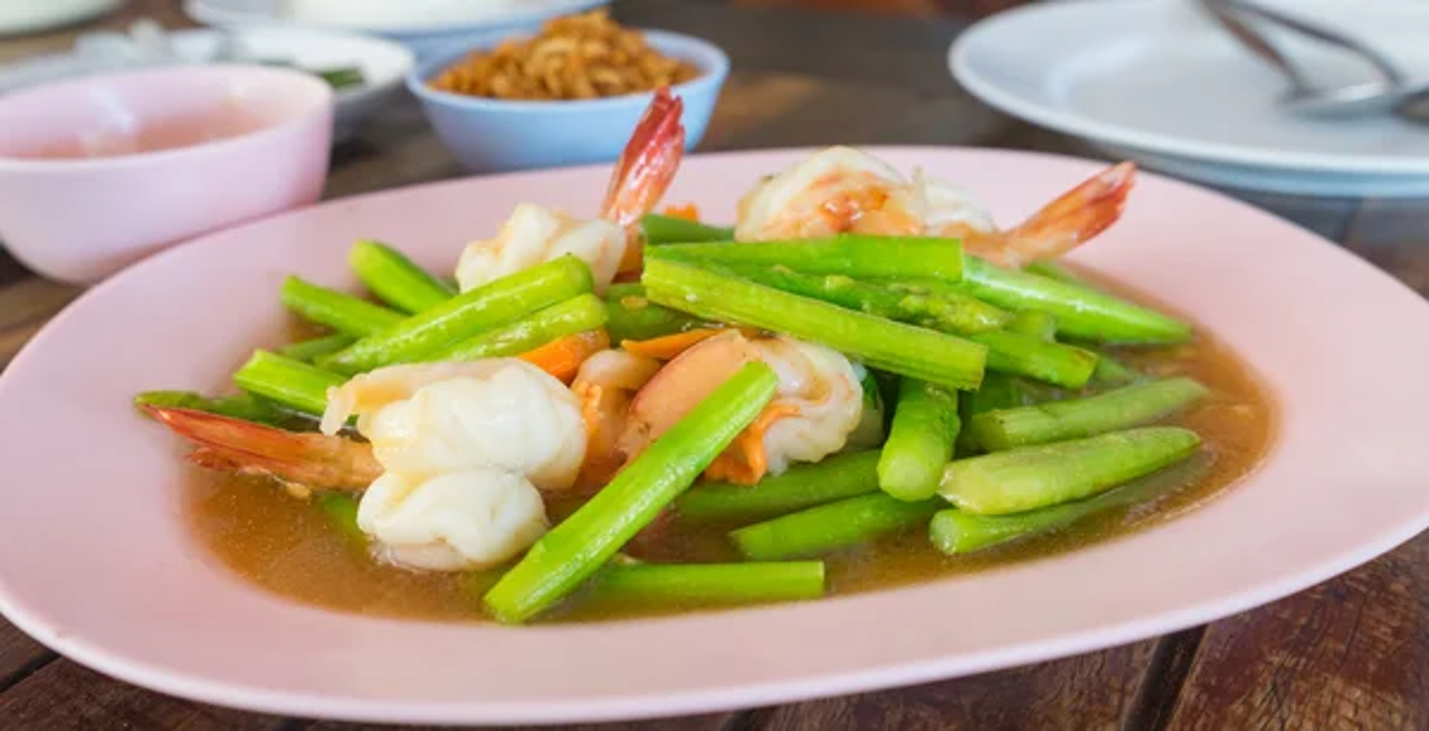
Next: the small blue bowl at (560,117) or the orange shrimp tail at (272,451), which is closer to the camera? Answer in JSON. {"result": "orange shrimp tail"}
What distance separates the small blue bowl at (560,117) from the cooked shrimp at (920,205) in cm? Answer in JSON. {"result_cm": 14.9}
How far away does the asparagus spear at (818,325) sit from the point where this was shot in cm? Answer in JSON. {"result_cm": 36.1}
